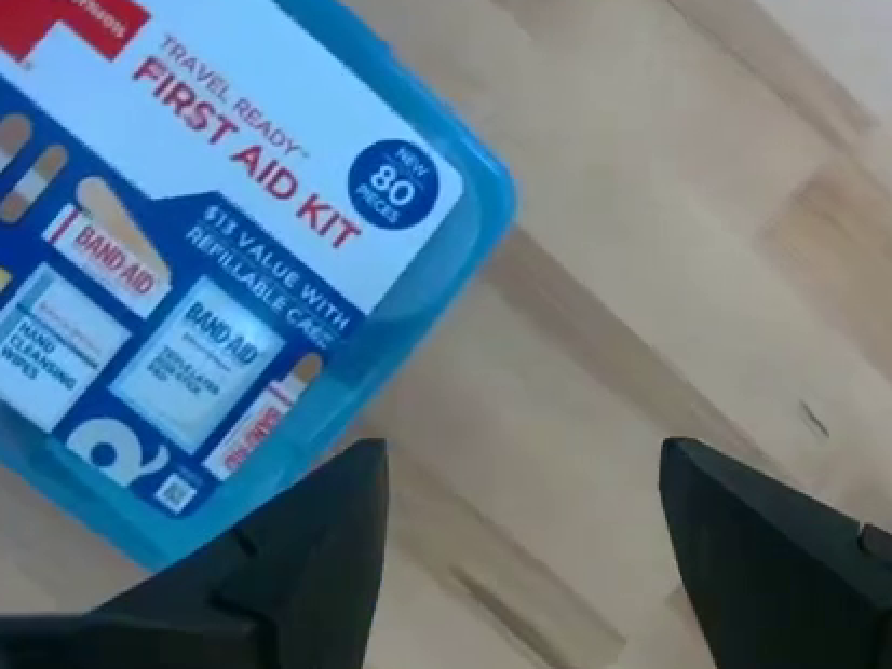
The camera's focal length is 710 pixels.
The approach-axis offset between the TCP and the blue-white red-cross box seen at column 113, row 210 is 64 millimetres.
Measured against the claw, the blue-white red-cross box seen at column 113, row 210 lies left.
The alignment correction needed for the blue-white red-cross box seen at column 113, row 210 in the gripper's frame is 93 millimetres left and 31 millimetres up.
